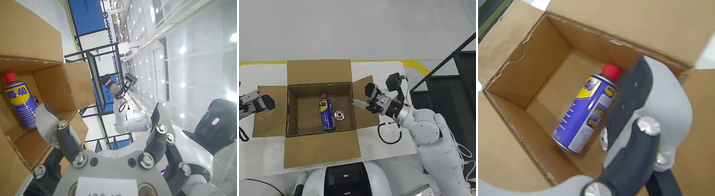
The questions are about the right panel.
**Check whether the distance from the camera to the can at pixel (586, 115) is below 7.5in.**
no

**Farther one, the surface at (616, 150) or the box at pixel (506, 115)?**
The box at pixel (506, 115) is deeper.

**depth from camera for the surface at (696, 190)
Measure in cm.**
It's about 18.2cm away.

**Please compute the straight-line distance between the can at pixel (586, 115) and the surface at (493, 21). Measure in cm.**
Just about 165.1cm.

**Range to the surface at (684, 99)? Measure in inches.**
It's roughly 3.7in from the lens.

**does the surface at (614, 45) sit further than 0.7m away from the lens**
no

